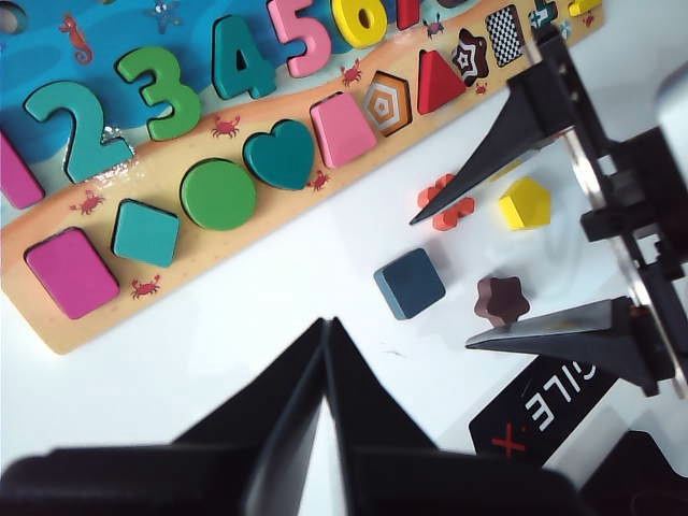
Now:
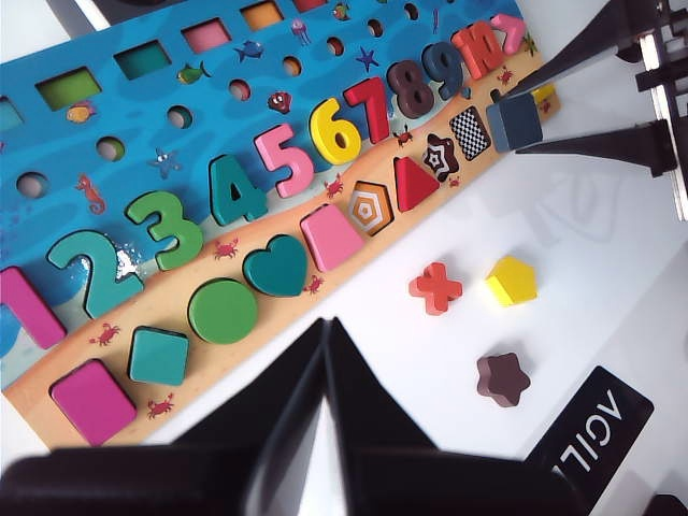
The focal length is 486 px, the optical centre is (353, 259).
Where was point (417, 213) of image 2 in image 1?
[437, 118]
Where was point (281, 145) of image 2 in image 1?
[297, 13]
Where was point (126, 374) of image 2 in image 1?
[109, 248]
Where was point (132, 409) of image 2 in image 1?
[115, 286]
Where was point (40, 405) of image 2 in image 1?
[14, 270]
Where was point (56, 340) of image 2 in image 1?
[33, 201]
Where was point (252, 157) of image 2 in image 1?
[262, 23]
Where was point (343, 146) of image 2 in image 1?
[366, 26]
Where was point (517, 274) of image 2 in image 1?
[533, 197]
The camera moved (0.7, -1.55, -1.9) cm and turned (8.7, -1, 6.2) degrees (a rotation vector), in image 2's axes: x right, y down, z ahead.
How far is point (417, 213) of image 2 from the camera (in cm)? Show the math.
Same point in image 1: (437, 118)
Lens distortion: small
With the camera's turn undone = (437, 118) rotated by (-8.7, 1, -6.2) degrees = (432, 186)
Disparity in y = 186 - 213 = -27 px
Pixels from centre = 186 - 259 = -73 px
Depth = (focal length * move down - pixels from centre * move ahead) / disparity = (486 * (-1.55) - (-73) * (-1.9)) / (-27) = (-753.3 - 138.7) / (-27) = -892 / (-27) = 33.0 cm
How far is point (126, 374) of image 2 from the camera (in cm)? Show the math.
Same point in image 1: (109, 248)
Lens distortion: small
With the camera's turn undone = (109, 248) rotated by (-8.7, 1, -6.2) degrees = (121, 348)
Disparity in y = 348 - 374 = -26 px
Pixels from centre = 348 - 259 = 89 px
Depth = (focal length * move down - pixels from centre * move ahead) / disparity = (486 * (-1.55) - 89 * (-1.9)) / (-26) = (-753.3 - (-169.1)) / (-26) = -584.2 / (-26) = 22.5 cm
